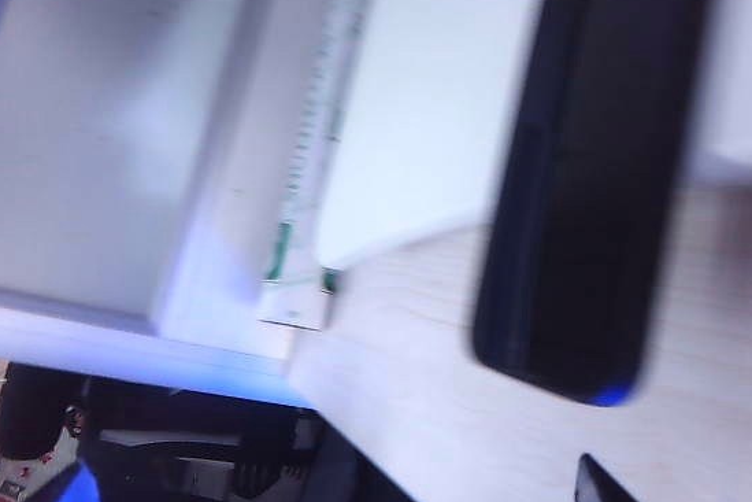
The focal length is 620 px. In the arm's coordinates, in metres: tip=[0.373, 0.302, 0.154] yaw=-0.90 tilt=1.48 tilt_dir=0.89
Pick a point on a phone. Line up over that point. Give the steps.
Phone: at (593, 166)
Going straight down, the gripper lands: below the picture
Error right in the picture ~ 0.003 m
Error up in the picture ~ 0.102 m
Picture right, in the arm's axes = (cos(yaw), sin(yaw)) = (cos(-0.90), sin(-0.90)) = (0.622, -0.783)
Picture up, in the arm's axes = (-sin(yaw), cos(yaw)) = (0.783, 0.622)
Move = error right * picture right + error up * picture up = 0.003 * (0.622, -0.783) + 0.102 * (0.783, 0.622) = (0.082, 0.061) m
Goal = tip + move = (0.373, 0.302) + (0.082, 0.061) = (0.455, 0.363) m
Distance to move = sqrt(0.082**2 + 0.061**2) = 0.102 m
Lined up before moving (within 0.02 m)? 0.102 >= 0.02, so no
